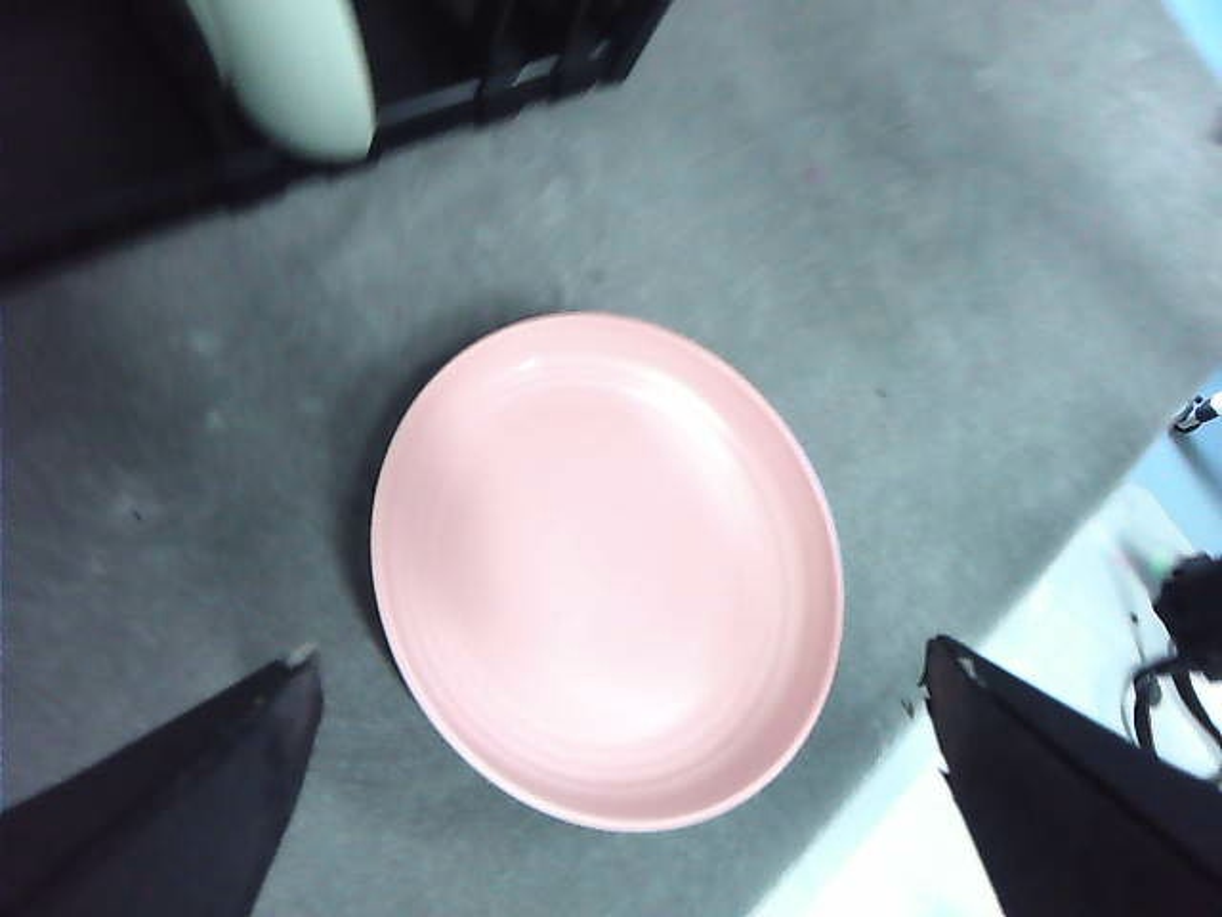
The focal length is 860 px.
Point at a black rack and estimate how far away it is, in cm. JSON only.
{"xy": [125, 138], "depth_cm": 33.8}
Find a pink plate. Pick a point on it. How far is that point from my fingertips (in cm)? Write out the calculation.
Where the fingertips would meet: at (632, 668), depth ≈ 12.3 cm
Pink plate: at (604, 553), depth ≈ 36.2 cm
Ahead = object depth - fingertip depth = 36.2 - 12.3 = 23.9 cm
Right of the fingertips ≈ -1.0 cm
Down from the fingertips ≈ 0.9 cm
Distance = sqrt(ahead^2 + right^2 + down^2) = sqrt(23.9^2 + (-1.0)^2 + 0.9^2) = 23.9 cm
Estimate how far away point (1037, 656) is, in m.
0.45
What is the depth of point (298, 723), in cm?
11.5
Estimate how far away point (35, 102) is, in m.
0.33
